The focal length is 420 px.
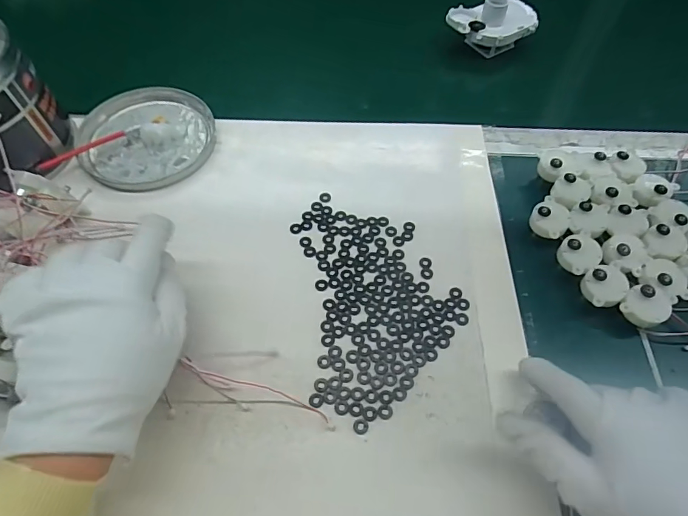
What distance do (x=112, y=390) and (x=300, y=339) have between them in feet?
0.43

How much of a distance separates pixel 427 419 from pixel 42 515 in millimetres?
225

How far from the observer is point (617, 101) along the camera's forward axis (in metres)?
0.76

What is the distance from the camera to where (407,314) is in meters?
0.34

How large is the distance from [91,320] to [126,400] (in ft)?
0.17

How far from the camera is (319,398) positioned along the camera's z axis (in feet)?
1.00

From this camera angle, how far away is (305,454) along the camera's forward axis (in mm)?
283

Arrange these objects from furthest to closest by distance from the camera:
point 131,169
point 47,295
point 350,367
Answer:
point 131,169 > point 350,367 > point 47,295

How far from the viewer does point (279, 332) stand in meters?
0.33

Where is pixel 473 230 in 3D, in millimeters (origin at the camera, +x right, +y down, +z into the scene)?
(118, -24, 380)

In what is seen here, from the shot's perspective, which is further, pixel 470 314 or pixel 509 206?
pixel 509 206

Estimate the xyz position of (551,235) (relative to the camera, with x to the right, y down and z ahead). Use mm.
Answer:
(175, -19, 350)

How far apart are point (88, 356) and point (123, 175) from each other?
0.24m

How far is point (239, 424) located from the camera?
29.4cm

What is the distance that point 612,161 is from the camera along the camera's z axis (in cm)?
38.7

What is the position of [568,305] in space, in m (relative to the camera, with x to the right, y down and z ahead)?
(0.189, 0.040, 0.345)

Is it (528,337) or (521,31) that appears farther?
(521,31)

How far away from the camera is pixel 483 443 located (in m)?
0.28

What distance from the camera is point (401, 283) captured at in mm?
354

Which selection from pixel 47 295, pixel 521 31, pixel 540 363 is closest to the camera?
pixel 47 295

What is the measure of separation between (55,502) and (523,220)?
388 millimetres

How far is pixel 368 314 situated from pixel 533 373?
5.07 inches

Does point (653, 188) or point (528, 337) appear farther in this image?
point (653, 188)
